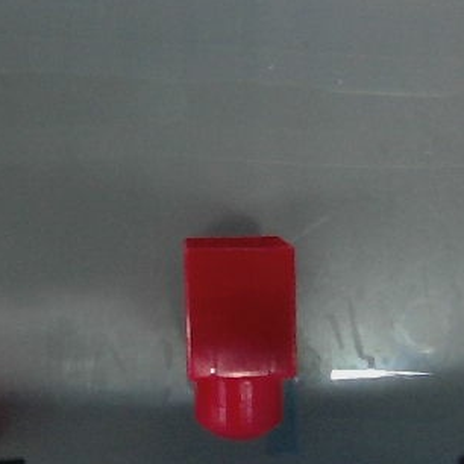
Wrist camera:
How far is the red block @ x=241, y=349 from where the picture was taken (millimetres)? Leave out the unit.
194
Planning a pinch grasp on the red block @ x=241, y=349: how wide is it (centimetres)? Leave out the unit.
3.0
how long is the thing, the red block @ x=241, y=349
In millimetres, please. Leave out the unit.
58
